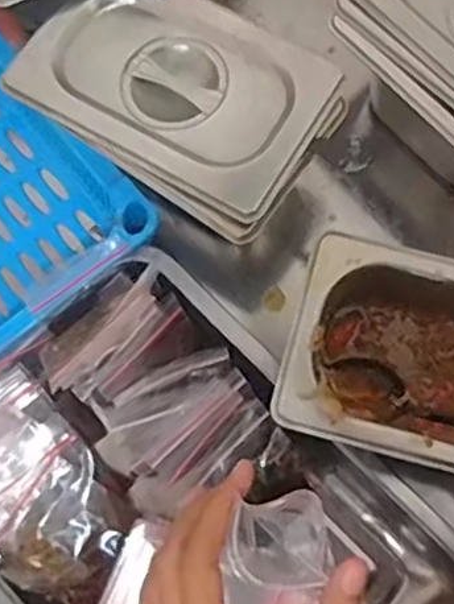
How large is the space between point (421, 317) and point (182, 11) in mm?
236

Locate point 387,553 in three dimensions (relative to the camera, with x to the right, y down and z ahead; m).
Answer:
(0.099, 0.154, 0.455)

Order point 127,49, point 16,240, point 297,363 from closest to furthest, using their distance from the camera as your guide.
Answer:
point 297,363 → point 127,49 → point 16,240

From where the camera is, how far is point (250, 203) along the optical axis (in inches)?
15.94

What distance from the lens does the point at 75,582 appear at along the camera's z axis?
44.8cm

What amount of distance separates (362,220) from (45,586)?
0.36 meters

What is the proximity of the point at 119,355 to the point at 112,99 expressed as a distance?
150mm

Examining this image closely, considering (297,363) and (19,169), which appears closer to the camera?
(297,363)

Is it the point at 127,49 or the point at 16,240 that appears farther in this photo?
the point at 16,240

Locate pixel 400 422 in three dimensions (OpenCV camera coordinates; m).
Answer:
(0.095, 0.066, 0.402)

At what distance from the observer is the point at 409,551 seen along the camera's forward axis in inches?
17.58

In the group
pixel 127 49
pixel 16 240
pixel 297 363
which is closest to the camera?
pixel 297 363

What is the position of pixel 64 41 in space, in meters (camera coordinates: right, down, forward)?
(-0.096, -0.154, 0.440)

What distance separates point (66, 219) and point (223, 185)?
0.16 m

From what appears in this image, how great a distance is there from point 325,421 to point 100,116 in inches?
8.35

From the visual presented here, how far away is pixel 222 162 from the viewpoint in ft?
1.36

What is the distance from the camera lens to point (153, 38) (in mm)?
442

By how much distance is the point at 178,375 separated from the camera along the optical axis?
436mm

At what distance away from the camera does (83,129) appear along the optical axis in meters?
0.43

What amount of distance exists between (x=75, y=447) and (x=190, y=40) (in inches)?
9.98

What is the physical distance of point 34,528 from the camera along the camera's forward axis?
0.45 metres

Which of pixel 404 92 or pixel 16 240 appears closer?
pixel 404 92

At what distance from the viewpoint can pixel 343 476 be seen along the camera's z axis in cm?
45.9
